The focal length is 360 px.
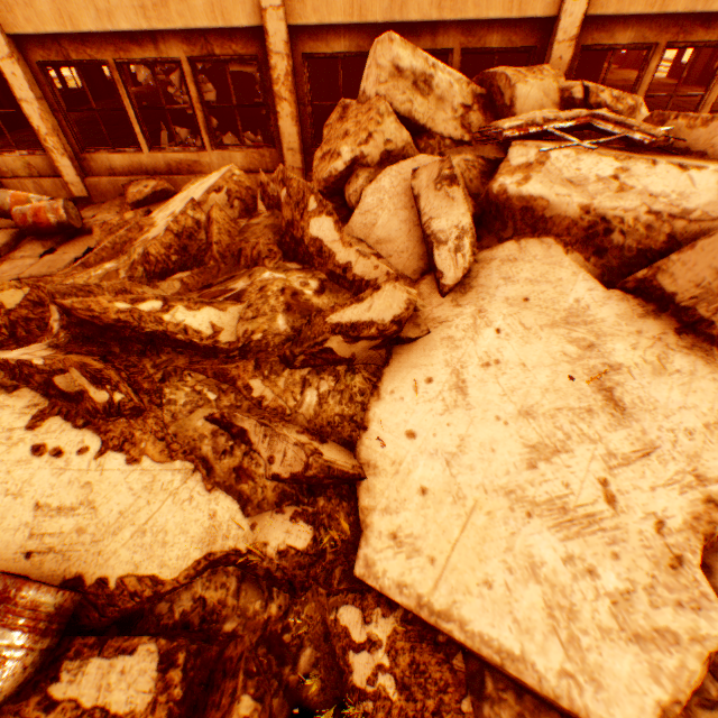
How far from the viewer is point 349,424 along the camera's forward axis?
3.37 m

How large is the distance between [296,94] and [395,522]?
7814 mm

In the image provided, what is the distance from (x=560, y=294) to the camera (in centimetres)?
368

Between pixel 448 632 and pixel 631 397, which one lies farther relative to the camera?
pixel 631 397

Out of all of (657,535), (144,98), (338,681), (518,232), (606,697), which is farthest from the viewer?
(144,98)

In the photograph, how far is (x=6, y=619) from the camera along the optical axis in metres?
2.02

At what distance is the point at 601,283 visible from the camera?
4020 mm

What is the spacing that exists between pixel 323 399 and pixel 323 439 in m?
0.37

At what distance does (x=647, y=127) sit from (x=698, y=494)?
3.98 metres

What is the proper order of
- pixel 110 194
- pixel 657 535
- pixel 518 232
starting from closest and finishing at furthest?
pixel 657 535
pixel 518 232
pixel 110 194

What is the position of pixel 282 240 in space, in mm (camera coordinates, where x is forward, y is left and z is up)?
(4680, 1002, 1543)

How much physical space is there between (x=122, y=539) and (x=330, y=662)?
185 centimetres

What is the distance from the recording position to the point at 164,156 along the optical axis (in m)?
7.81

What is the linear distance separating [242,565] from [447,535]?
1.73 metres

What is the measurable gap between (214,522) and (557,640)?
8.52 feet

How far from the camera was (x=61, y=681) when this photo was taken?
2119mm

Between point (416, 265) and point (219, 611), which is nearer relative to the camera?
point (219, 611)

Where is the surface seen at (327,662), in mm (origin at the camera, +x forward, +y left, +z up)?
(2748, 245, -2323)

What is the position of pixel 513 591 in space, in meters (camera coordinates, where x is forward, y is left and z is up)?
(2.41, -1.04, -1.57)

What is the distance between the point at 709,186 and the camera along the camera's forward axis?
3588mm

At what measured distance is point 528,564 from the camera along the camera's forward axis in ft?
8.13

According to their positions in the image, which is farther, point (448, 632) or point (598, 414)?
point (598, 414)

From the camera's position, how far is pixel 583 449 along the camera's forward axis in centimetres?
281
